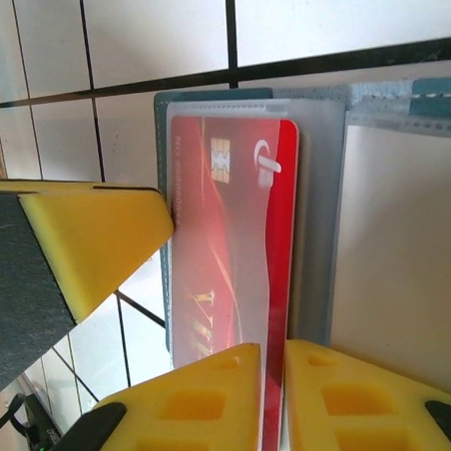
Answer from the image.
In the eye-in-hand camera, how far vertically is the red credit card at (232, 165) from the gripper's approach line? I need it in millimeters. The TCP, moving up or down in the tool frame to center on the red credit card at (232, 165), needs to go 39 millimeters up.
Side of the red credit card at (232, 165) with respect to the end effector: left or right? To reach the red credit card at (232, 165), the hand has to go left.
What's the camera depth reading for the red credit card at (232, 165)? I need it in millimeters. The camera is separated from the red credit card at (232, 165) by 101 millimeters.
